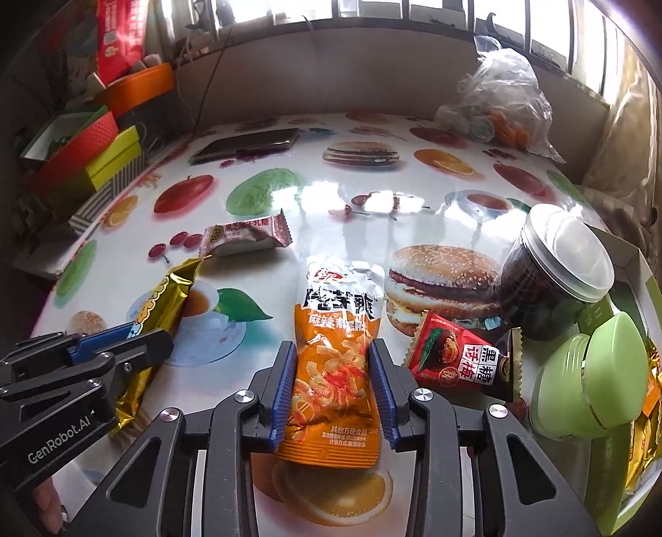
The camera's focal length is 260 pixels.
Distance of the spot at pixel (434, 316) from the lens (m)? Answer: 0.126 meters
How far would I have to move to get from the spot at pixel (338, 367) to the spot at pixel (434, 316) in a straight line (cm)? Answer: 5.8 centimeters
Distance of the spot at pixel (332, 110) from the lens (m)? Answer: 0.444 meters
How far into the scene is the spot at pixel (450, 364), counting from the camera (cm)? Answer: 10.7 centimeters
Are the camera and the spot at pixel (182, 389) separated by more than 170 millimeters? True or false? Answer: False
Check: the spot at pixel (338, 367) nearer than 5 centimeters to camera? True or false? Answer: False
